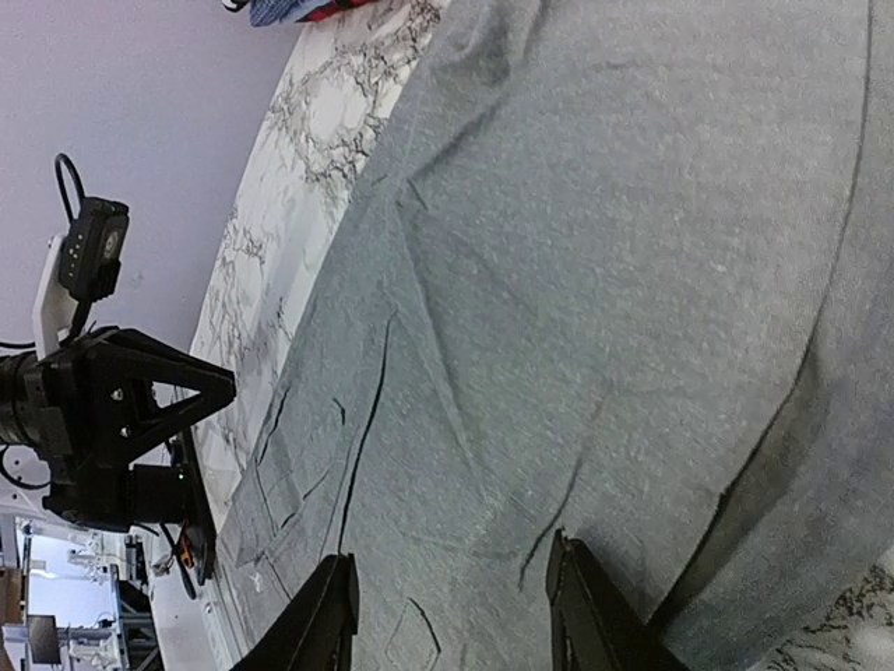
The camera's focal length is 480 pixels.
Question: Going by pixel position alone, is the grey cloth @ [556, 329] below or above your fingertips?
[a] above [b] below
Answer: a

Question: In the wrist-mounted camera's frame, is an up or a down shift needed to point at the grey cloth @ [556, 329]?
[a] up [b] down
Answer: a

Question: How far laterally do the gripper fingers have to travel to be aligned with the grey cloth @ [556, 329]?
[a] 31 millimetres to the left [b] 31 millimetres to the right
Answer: b

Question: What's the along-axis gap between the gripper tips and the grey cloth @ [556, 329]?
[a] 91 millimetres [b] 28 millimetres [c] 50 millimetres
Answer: c

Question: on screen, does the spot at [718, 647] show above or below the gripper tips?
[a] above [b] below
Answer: b

